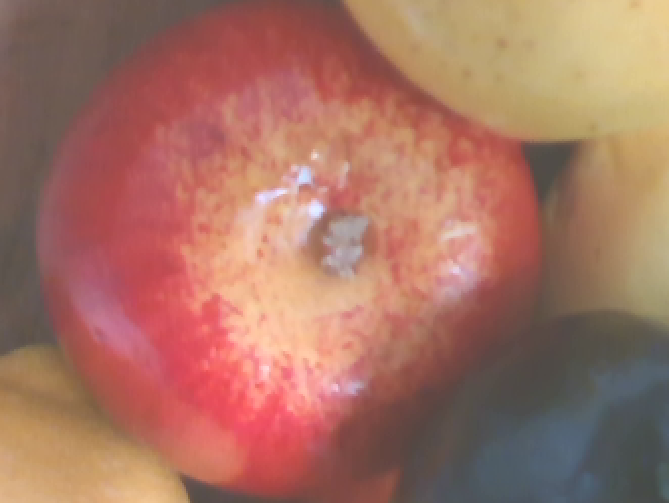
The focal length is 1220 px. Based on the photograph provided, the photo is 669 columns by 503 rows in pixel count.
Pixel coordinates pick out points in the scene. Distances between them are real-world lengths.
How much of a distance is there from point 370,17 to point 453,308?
0.145 ft

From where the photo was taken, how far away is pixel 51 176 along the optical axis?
0.621ft

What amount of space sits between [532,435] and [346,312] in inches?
1.35

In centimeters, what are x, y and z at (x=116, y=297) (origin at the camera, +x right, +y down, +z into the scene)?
(-3.1, 0.6, 17.8)

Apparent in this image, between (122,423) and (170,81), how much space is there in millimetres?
52

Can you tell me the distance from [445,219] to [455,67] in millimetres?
26

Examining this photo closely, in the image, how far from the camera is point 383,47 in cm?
16.5

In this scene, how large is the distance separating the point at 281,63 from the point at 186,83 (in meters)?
0.014

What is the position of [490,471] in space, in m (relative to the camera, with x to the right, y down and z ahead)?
(0.020, 0.028, 0.155)

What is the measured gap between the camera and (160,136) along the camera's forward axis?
175mm

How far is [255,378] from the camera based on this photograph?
0.577 ft

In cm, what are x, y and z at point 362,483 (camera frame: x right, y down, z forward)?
(0.5, 3.6, 19.3)

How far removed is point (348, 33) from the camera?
0.583 ft

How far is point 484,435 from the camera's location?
15.8 cm

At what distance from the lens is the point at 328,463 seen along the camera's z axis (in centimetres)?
18.3

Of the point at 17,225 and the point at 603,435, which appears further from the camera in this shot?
the point at 17,225

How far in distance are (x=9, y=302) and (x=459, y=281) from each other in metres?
0.089

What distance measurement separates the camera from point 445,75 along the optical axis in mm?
161

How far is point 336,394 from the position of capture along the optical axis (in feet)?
0.581
